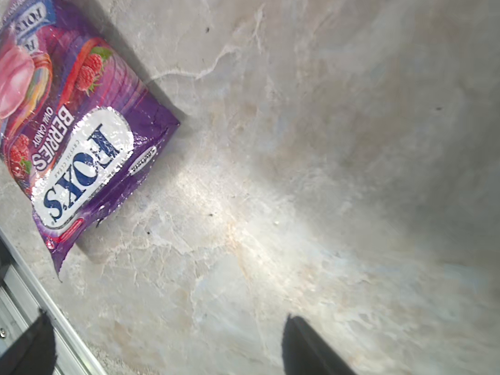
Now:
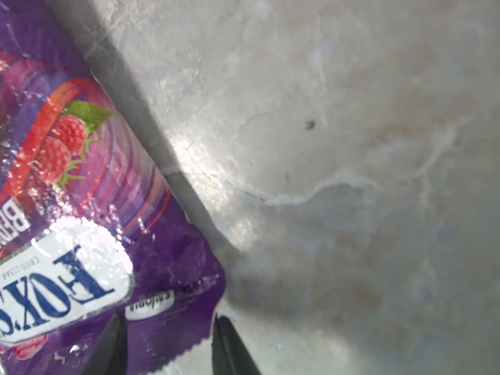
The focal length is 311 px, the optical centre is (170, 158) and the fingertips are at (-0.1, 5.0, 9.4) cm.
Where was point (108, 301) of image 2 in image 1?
[119, 160]
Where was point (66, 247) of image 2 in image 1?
[94, 126]
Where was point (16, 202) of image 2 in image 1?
[66, 107]
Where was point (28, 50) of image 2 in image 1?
[71, 25]
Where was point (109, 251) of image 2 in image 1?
[118, 121]
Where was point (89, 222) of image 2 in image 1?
[106, 107]
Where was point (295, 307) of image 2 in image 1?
[221, 132]
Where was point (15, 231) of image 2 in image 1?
[65, 128]
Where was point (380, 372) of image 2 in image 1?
[266, 150]
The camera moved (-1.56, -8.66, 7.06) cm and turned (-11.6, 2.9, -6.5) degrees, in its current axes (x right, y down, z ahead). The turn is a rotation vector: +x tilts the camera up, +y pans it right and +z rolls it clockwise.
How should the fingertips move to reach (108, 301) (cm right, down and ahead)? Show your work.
Match in image 1: (119, 160)
Lens distortion: small
Corrected for the turn = (119, 160) rotated by (11.6, -2.9, 6.5) degrees = (105, 89)
Disparity in y = 89 − 301 = -212 px
Pixels from centre = 89 − 158 = -69 px
Depth = (focal length × move down − pixels from centre × move ahead) ÷ disparity = (311 × (-8.66) − (-69) × 7.06) ÷ (-212) = (-2693.26 − (-487.14)) ÷ (-212) = -2206.12 ÷ (-212) = 10.4 cm
Right of the camera ≈ -2.1 cm
Down from the camera ≈ 4.5 cm
From the fingertips = (right, down, depth) − fingertips = (-2.1, 4.5, 10.4) − (-0.1, 5.0, 9.4) = (-2.0, -0.5, 1.0) cm
Between the fingers? maybe
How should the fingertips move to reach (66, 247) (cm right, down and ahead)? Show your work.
Match in image 1: (94, 126)
Lens distortion: small
Corrected for the turn = (94, 126) rotated by (11.6, -2.9, 6.5) degrees = (81, 49)
Disparity in y = 49 − 247 = -198 px
Pixels from centre = 49 − 158 = -109 px
Depth = (focal length × move down − pixels from centre × move ahead) ÷ disparity = (311 × (-8.66) − (-109) × 7.06) ÷ (-198) = (-2693.26 − (-769.54)) ÷ (-198) = -1923.72 ÷ (-198) = 9.7 cm
Right of the camera ≈ -3.2 cm
Down from the camera ≈ 2.6 cm
From the fingertips = (right, down, depth) − fingertips = (-3.2, 2.6, 9.7) − (-0.1, 5.0, 9.4) = (-3.1, -2.4, 0.3) cm
Between the fingers? no
